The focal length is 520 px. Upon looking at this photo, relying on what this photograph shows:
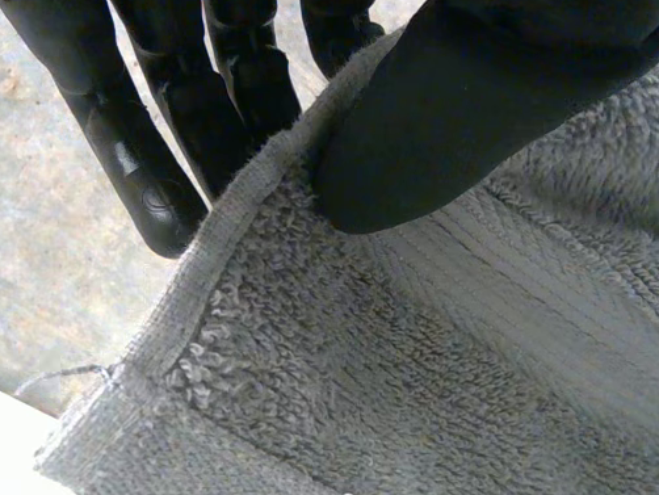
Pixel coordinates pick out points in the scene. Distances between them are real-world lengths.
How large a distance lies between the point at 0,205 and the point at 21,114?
0.363ft

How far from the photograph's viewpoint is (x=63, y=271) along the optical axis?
63.8cm

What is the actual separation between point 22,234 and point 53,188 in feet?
0.220

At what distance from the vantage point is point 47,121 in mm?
604

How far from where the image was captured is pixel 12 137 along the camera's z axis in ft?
1.947

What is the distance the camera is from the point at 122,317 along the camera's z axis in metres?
0.672

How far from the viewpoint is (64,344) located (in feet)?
2.143

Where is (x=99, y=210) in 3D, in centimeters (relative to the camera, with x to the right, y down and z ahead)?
(-29.1, -4.6, 64.1)

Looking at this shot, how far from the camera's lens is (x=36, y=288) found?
24.79 inches

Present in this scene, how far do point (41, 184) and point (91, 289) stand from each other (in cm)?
14.4

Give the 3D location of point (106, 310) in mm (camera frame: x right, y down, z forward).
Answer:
(-292, 83, 665)

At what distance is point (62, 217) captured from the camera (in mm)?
627

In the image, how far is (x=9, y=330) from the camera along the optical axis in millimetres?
628

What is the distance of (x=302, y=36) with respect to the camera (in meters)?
0.695

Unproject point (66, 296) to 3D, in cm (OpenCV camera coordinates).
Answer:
(-33.6, 6.2, 64.4)
